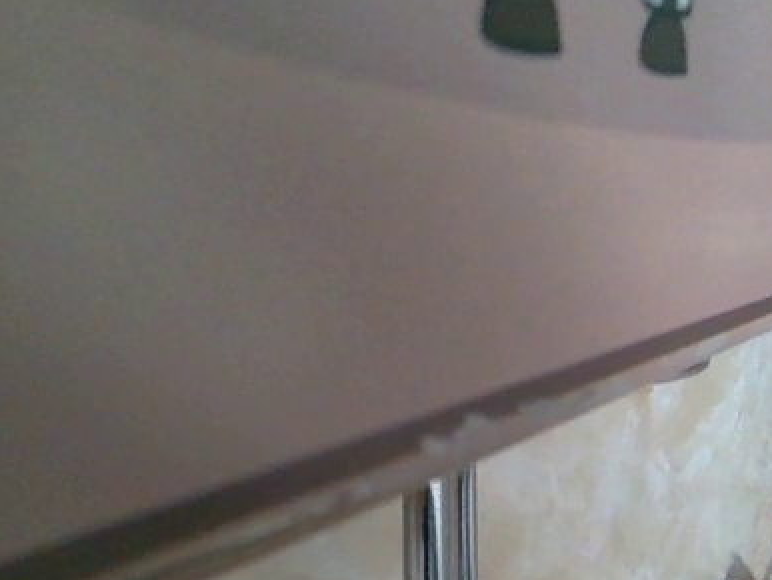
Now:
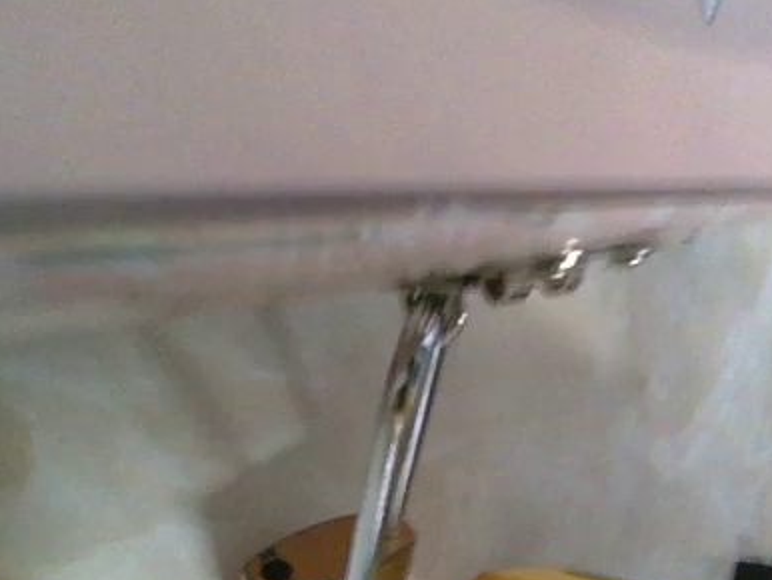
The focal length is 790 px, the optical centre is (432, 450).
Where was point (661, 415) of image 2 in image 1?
[660, 425]
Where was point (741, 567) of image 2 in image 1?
out of view
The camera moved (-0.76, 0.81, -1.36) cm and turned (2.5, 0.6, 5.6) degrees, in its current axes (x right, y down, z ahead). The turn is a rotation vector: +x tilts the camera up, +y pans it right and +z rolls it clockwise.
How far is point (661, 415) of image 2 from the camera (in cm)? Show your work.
In image 1: (660, 425)
Lens distortion: small
Without the rotation = (660, 425) rotated by (-2.5, -0.6, -5.6) degrees = (649, 438)
Parallax in y = 438 - 415 = 23 px
Pixels from centre = 438 - 450 = -12 px
Depth = (focal length · move down - pixels from centre · move ahead) / parallax = (790 · 0.81 - (-12) · (-1.36)) / 23 = (639.9 - 16.32) / 23 = 623.58 / 23 = 27.1 cm
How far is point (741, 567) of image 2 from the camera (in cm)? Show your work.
In image 1: out of view, so can't triangulate
Estimated depth ≈ 35.3 cm
